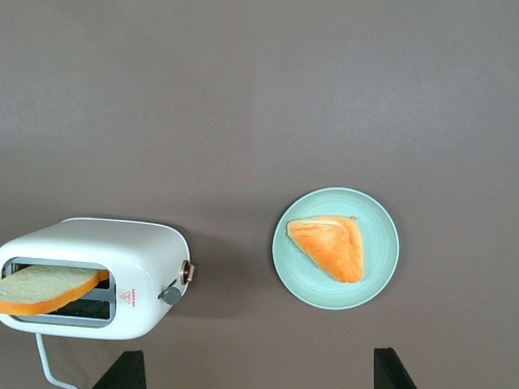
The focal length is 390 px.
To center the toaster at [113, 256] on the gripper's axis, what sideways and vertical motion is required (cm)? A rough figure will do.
21 cm to the left / 4 cm down
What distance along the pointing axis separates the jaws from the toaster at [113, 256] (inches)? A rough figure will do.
approximately 13 in
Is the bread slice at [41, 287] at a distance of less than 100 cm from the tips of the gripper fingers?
yes
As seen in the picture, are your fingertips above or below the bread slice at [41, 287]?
below
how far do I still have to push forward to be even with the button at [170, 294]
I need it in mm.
approximately 345 mm
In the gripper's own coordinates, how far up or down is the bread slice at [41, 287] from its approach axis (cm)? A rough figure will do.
7 cm down
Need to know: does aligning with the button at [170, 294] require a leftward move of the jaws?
yes
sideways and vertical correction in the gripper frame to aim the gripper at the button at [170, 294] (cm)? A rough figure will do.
15 cm to the left / 10 cm down
